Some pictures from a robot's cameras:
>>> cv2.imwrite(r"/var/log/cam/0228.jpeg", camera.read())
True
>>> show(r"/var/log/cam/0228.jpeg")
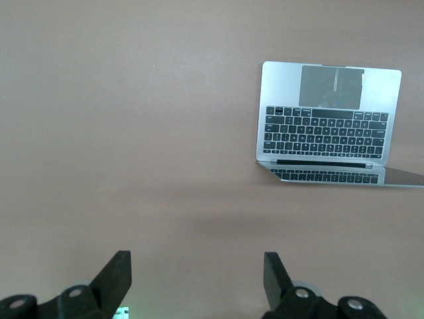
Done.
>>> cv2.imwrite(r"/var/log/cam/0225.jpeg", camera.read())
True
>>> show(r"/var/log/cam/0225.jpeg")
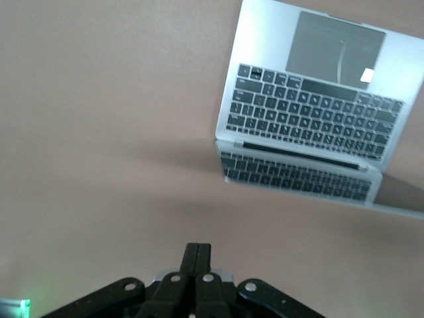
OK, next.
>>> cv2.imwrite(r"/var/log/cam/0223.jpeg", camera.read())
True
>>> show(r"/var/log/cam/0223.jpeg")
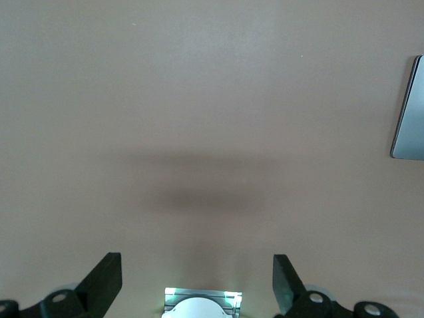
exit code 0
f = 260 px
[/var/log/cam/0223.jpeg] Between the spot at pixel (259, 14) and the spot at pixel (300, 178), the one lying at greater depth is the spot at pixel (300, 178).
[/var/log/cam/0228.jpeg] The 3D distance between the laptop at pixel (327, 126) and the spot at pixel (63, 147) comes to 23 inches.
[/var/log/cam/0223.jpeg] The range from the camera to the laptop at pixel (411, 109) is 21 inches.
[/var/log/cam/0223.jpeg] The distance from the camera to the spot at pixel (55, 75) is 20 inches.
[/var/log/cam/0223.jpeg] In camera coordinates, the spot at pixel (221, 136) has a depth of 21 inches.
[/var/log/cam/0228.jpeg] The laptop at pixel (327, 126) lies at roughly 22 inches from the camera.
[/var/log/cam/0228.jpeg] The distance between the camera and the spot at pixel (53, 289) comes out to 24 inches.
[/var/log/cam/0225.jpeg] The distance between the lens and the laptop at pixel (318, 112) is 16 inches.
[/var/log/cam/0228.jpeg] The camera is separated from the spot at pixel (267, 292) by 6 inches.
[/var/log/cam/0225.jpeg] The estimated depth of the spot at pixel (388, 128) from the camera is 17 inches.
